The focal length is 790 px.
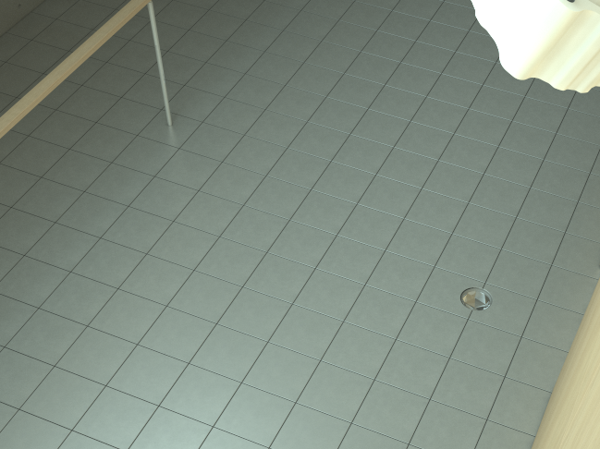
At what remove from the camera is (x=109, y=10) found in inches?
279

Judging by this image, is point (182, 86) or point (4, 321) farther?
point (182, 86)

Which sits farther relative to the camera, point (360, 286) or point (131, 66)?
point (131, 66)

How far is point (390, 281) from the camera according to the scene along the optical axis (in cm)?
482

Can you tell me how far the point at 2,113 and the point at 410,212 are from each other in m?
2.92

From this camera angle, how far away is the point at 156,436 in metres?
3.97

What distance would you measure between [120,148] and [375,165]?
1.71 m

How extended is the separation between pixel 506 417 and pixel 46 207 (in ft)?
10.3

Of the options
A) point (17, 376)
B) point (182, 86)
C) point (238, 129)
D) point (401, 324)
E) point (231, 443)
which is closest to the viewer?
point (231, 443)

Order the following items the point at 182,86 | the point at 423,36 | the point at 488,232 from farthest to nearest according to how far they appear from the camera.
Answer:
the point at 423,36, the point at 182,86, the point at 488,232

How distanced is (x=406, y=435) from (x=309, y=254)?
1440 mm

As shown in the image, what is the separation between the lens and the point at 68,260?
16.3 feet

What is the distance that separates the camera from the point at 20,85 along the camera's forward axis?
6.32m

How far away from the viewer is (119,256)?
16.4 ft

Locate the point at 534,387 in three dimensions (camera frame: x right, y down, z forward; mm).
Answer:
(1277, 838, 4196)

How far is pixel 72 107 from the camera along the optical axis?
6.12 meters

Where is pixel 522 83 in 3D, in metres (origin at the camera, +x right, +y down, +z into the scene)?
(1.65, -0.99, 6.38)

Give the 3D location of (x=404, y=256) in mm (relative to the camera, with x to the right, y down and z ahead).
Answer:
(636, 184, 4983)

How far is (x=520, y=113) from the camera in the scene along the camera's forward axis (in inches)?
240

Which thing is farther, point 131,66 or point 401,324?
point 131,66

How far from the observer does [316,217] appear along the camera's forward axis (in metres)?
5.25

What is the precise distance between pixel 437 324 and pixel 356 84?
238 centimetres

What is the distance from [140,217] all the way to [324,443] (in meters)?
2.05
